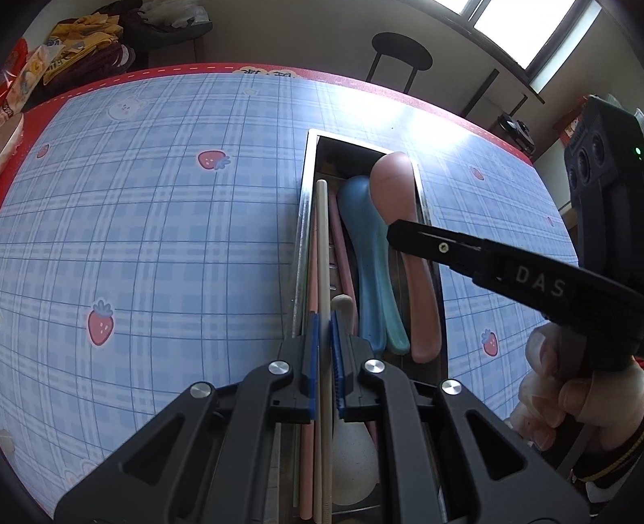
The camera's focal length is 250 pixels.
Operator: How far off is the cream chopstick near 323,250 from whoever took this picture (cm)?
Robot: 13.2cm, roughly.
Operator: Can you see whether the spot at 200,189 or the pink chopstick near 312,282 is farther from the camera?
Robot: The spot at 200,189.
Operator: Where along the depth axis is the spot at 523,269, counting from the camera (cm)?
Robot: Roughly 6.3cm.
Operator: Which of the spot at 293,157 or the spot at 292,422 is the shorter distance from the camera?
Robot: The spot at 292,422 is nearer.
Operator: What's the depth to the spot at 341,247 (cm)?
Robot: 17.4cm or so.
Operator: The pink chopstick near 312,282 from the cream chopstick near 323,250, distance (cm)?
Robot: About 1.8cm.
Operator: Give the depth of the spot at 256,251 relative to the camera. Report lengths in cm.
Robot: I'd say 16.7cm.
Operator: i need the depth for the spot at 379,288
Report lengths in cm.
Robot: It's 16.2cm away.
